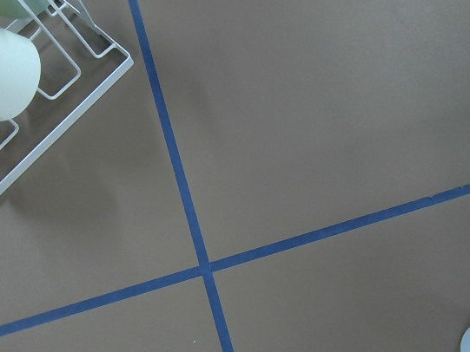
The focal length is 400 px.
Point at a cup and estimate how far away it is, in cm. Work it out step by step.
Position in the image: (3, 57)
Opposite edges: (5, 29), (5, 120)
Apparent size = 120 - 29 = 91 px
Real size ≈ 7.2 cm
Depth = focal length × real size / apparent size = 400 × 7.2 / 91 = 31.6 cm
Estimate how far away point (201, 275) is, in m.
0.393
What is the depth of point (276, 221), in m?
0.402
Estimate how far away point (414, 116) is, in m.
0.421
